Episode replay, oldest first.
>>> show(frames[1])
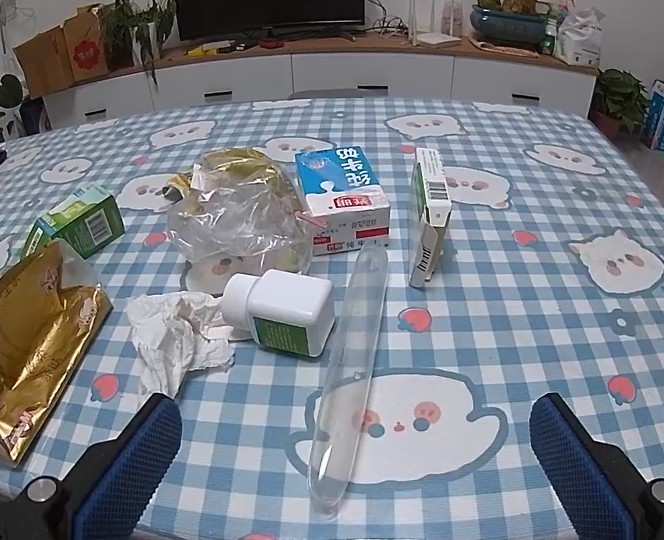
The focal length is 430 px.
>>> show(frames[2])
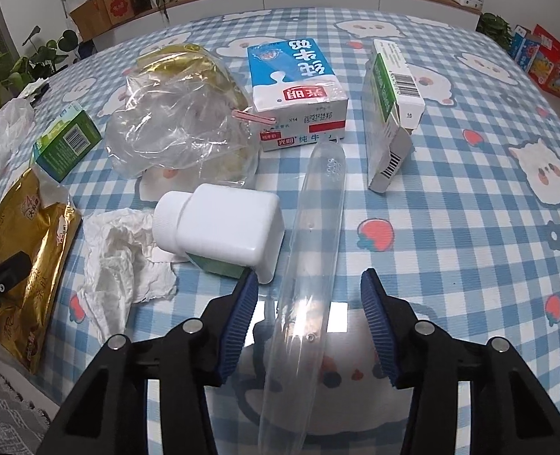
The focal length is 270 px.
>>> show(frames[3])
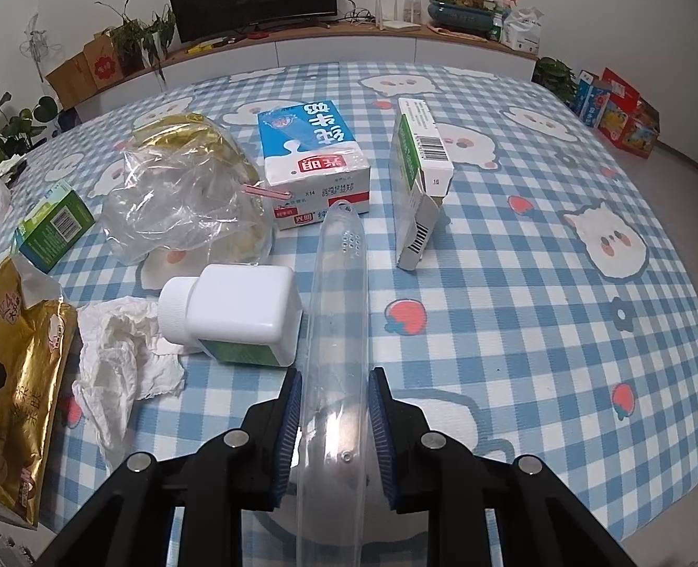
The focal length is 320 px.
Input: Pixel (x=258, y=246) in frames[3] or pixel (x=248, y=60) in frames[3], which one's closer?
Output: That would be pixel (x=258, y=246) in frames[3].
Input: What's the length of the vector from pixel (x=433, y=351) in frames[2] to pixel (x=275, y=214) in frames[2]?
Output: Approximately 9.3 cm.
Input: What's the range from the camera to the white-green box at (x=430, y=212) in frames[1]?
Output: Maybe 29.7 cm.
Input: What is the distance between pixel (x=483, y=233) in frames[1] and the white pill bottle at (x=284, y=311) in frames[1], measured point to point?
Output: I'd say 20.5 cm.
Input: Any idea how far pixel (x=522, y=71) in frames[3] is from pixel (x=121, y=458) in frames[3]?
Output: They're about 169.8 cm apart.
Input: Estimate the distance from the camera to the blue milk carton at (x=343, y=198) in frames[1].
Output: Maybe 34.4 cm.
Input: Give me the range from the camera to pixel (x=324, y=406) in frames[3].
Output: 10.4 cm from the camera.
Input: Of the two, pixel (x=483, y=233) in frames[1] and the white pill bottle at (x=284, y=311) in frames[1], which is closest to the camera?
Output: The white pill bottle at (x=284, y=311) in frames[1], I think.
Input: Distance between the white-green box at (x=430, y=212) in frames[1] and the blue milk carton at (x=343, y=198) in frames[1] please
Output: They're about 7.8 cm apart.
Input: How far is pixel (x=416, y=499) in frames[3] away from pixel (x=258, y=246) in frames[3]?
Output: Somewhere around 15.4 cm.
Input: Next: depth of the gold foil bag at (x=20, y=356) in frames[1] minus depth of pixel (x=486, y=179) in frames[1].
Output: Around -18.0 cm, I think.
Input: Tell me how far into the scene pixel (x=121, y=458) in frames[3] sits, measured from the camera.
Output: Estimated at 11.8 cm.
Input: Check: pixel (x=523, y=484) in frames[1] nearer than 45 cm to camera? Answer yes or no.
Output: yes
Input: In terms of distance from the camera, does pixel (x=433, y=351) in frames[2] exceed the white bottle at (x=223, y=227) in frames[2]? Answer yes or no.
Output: no
